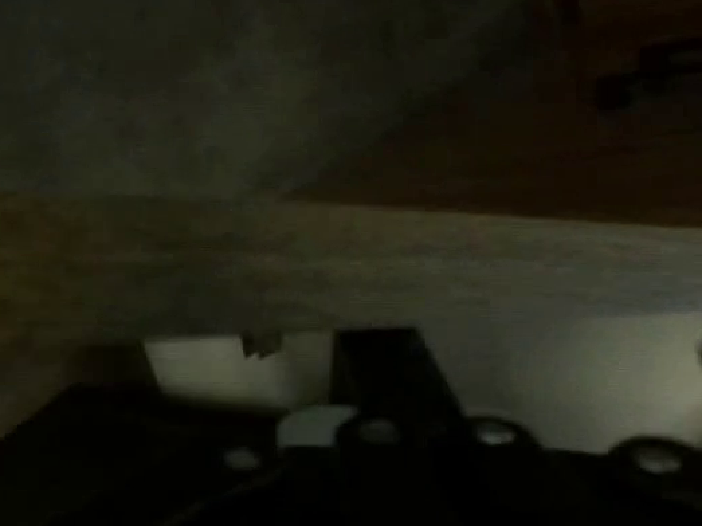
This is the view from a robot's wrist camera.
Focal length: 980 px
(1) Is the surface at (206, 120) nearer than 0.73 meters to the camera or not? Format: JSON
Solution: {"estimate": false}
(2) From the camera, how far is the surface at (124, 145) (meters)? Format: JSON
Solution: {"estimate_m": 1.051}
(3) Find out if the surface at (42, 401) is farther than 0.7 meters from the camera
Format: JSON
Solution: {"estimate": true}
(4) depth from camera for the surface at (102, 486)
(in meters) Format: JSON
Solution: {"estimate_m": 0.780}
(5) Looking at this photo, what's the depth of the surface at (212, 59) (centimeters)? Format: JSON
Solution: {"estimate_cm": 114.2}
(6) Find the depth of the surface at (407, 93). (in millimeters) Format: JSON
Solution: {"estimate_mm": 1419}
